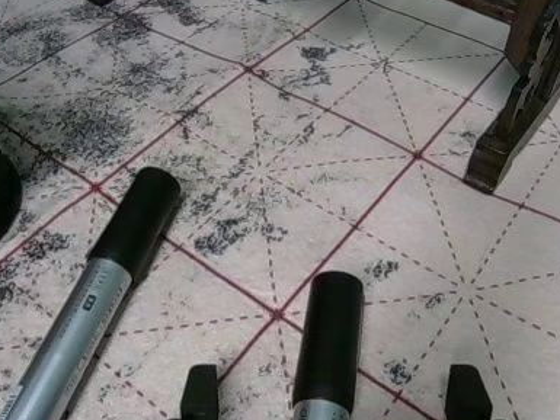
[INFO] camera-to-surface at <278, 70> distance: 29.3 cm
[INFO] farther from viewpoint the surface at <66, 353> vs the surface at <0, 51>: the surface at <0, 51>
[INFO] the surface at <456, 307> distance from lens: 20.1 cm
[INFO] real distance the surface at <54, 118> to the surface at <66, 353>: 13.4 cm
